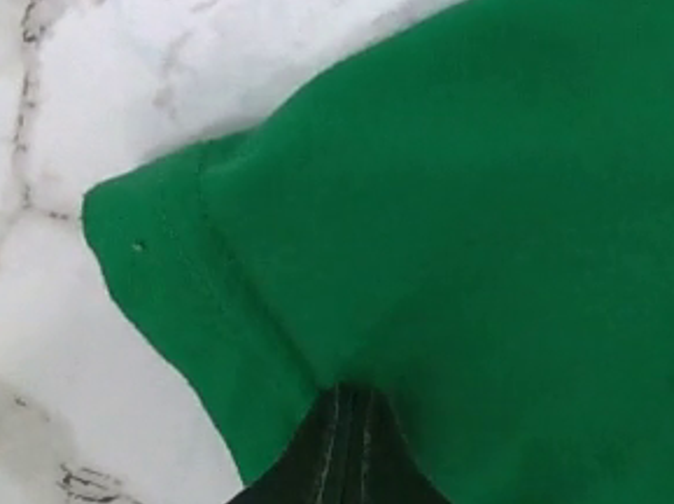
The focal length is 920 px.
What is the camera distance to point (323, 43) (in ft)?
0.48

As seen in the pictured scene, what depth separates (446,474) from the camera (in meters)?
0.15

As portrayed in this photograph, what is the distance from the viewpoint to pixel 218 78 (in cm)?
15.4

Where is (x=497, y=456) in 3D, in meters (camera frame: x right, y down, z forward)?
(0.027, 0.034, 0.150)

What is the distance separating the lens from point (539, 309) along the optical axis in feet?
0.47

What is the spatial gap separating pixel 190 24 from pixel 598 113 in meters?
0.07

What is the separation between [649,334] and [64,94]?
106 mm

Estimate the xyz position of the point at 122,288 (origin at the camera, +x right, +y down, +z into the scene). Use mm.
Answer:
(-37, 6, 160)

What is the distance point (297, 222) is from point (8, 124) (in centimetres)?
5.9

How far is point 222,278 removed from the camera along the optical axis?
0.497 feet

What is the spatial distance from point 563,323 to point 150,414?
82mm

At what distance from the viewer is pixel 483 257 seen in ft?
0.46

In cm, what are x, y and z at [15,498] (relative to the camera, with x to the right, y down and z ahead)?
(-6.7, 5.1, 19.2)

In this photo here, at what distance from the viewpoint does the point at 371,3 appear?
0.14 metres

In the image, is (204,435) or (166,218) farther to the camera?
(204,435)

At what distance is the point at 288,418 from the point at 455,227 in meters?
0.05

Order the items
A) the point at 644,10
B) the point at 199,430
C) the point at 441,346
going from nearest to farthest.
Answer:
the point at 644,10
the point at 441,346
the point at 199,430

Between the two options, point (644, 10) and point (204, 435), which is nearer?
point (644, 10)

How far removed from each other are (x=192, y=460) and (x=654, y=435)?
87mm

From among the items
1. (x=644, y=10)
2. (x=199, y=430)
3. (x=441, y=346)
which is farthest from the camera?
(x=199, y=430)

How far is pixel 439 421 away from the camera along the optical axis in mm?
151

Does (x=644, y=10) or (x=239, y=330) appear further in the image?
(x=239, y=330)

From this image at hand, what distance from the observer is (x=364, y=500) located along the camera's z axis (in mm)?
94
